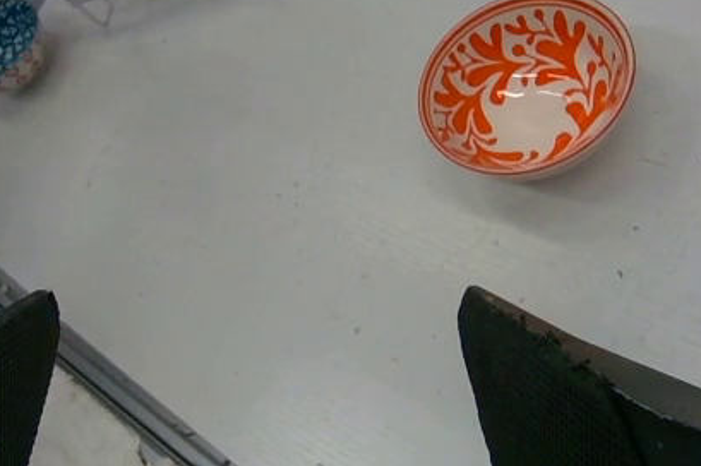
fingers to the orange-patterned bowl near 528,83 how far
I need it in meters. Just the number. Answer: 0.312
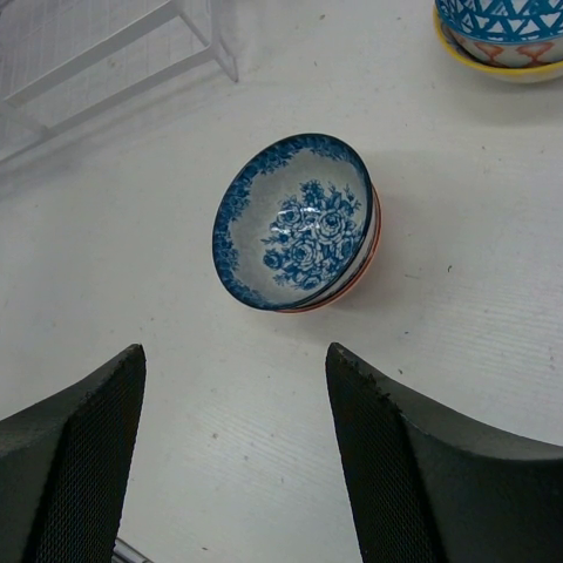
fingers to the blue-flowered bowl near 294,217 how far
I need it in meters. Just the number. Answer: 0.206
